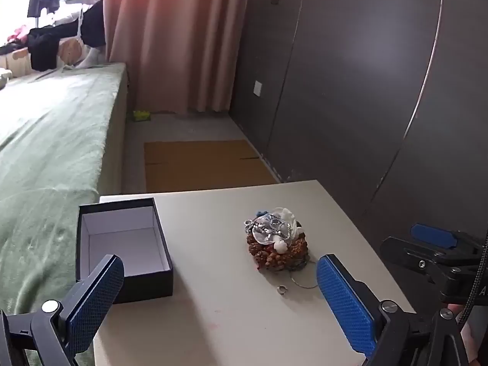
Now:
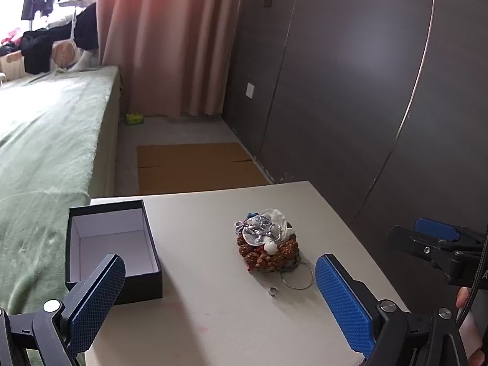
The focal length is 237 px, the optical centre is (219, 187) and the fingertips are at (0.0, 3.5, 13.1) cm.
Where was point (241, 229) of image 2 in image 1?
[251, 228]
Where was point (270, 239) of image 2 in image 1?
[279, 238]
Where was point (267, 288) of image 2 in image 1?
[276, 286]
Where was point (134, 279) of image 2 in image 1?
[144, 277]
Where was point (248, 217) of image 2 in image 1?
[258, 216]
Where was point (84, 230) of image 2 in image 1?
[93, 227]
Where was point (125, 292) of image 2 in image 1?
[132, 291]
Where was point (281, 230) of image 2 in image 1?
[290, 229]
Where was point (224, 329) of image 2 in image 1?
[233, 326]
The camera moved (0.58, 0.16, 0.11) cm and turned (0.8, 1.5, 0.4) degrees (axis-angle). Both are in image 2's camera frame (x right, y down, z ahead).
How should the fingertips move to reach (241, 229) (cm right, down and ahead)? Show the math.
In image 1: (251, 228)
Lens distortion: small
Without the rotation = (251, 228) rotated by (-0.8, -1.5, -0.4) degrees = (245, 231)
Shift in x = 245 - 241 = 4 px, too small to triangulate
Depth by eye ≈ 33.9 cm
Right of the camera ≈ 3.3 cm
Down from the camera ≈ 6.1 cm
From the fingertips = (right, down, depth) - fingertips = (3.3, 6.1, 33.9) - (0.0, 3.5, 13.1) = (3.3, 2.6, 20.8) cm
Between the fingers? no
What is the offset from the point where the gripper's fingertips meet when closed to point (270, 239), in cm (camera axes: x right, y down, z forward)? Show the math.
In image 1: (279, 238)
Lens distortion: small
Without the rotation = (279, 238) rotated by (-0.8, -1.5, -0.4) degrees = (273, 241)
Shift in x = 273 - 270 = 3 px, too small to triangulate
Depth by eye ≈ 31.2 cm
Right of the camera ≈ 7.0 cm
Down from the camera ≈ 7.1 cm
From the fingertips = (right, down, depth) - fingertips = (7.0, 7.1, 31.2) - (0.0, 3.5, 13.1) = (7.0, 3.6, 18.1) cm
Between the fingers? no
